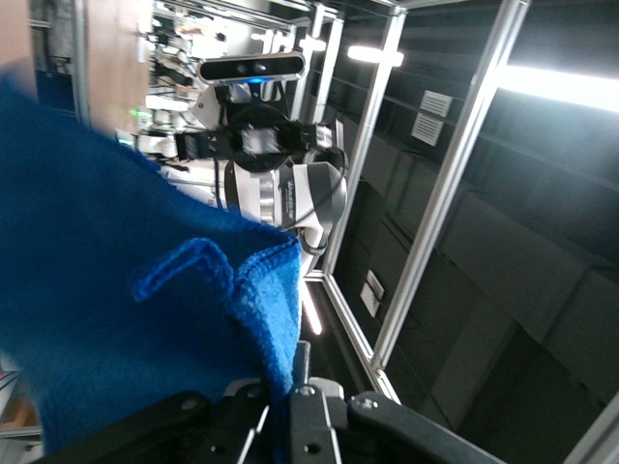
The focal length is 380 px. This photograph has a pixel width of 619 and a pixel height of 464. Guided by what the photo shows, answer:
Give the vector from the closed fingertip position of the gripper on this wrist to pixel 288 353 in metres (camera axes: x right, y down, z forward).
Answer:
(-0.001, -0.009, 0.007)

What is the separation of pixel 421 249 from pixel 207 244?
3.732 feet

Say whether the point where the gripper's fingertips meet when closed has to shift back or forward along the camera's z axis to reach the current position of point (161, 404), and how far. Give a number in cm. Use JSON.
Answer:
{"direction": "back", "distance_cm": 5.2}

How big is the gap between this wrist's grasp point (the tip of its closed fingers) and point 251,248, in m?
0.070

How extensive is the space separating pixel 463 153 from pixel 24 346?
1.017m

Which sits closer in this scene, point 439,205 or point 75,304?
point 75,304

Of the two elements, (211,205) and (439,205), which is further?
(439,205)

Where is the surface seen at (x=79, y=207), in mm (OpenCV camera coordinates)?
(-135, -17, 215)

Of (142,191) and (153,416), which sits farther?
(142,191)

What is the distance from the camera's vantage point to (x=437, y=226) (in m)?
1.153

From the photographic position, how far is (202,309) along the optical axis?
0.196 meters

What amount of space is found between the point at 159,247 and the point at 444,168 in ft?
3.174

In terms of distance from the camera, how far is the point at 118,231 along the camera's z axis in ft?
0.690

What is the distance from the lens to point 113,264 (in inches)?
8.15

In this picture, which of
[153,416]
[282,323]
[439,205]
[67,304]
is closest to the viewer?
[153,416]

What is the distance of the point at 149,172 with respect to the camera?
0.213 metres

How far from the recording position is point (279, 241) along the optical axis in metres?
0.203

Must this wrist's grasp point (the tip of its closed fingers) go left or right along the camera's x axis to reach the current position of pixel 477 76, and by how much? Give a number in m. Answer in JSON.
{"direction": "right", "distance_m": 0.425}

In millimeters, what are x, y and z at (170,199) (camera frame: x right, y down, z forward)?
(-79, -20, 209)

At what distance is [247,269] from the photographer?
16.8 cm

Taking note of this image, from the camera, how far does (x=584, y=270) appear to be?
7.334 feet

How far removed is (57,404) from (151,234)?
92mm

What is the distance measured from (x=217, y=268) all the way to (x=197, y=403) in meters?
0.057

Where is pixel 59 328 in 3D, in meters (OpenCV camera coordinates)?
(-0.133, 0.048, 0.195)

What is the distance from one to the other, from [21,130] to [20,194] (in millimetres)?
40

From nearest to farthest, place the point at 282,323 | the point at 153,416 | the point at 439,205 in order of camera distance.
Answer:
the point at 153,416
the point at 282,323
the point at 439,205

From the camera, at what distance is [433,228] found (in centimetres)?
115.4
